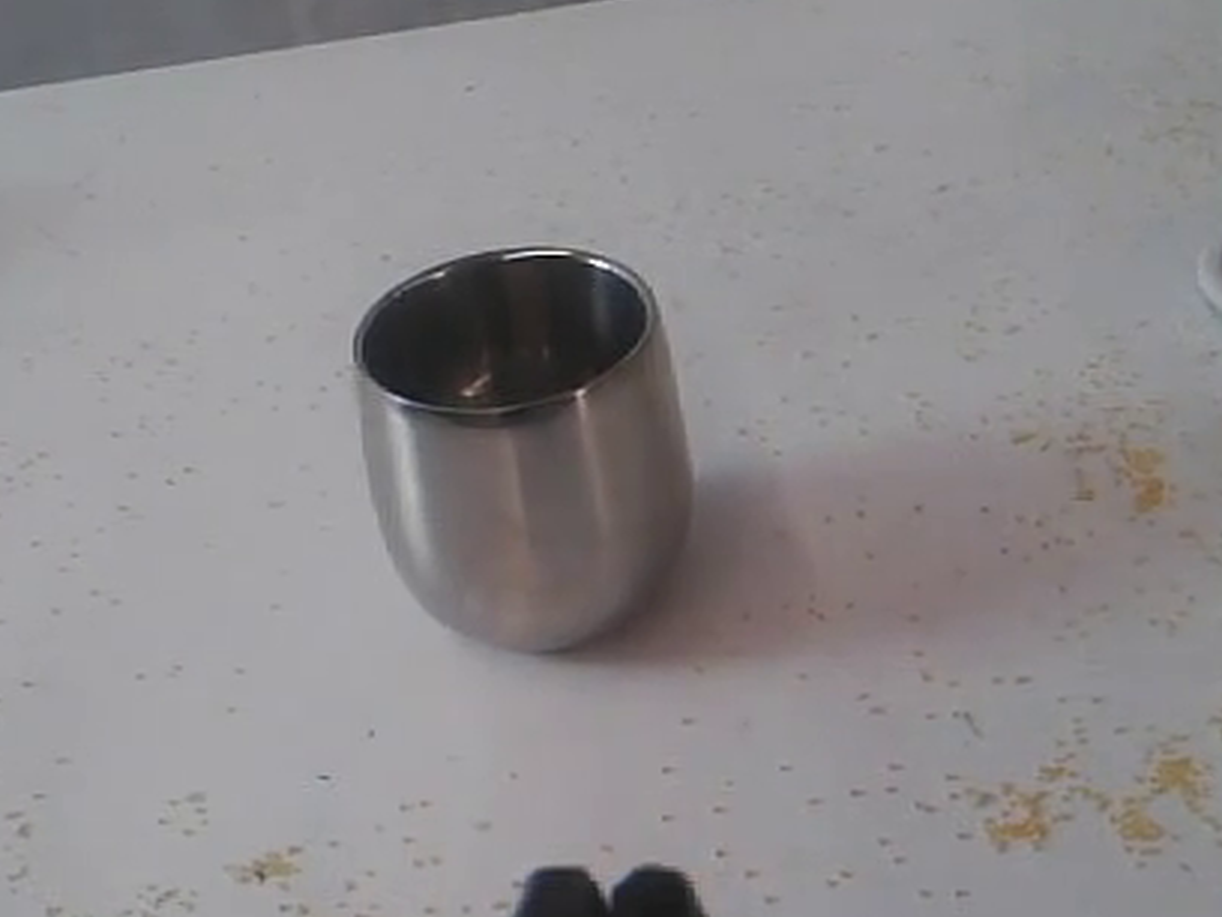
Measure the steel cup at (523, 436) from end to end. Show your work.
Physical size: about 9.4 cm
Endpoints: (488, 254), (564, 648)
Size in pixels = sqrt((564 - 488)^2 + (648 - 254)^2) = 401 px
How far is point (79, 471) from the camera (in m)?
0.432
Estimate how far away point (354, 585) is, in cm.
37.9
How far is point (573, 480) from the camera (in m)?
0.314
